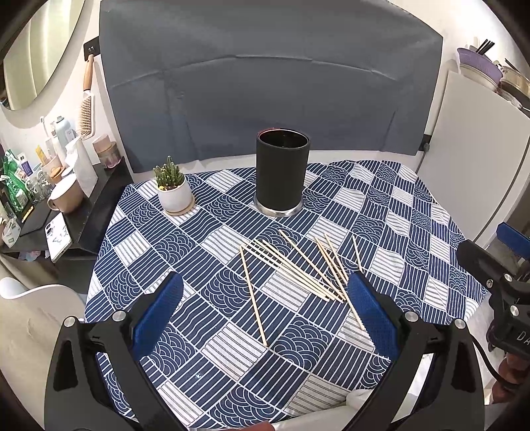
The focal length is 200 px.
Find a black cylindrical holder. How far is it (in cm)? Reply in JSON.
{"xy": [282, 172], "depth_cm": 37.8}
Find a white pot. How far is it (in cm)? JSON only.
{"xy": [173, 191], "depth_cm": 39.5}
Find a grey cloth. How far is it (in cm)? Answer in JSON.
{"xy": [265, 86], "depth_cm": 47.6}
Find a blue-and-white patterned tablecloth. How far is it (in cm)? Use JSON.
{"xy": [211, 351], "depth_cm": 24.6}
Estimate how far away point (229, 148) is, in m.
0.595
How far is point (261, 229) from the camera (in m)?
0.421
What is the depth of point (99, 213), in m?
0.393
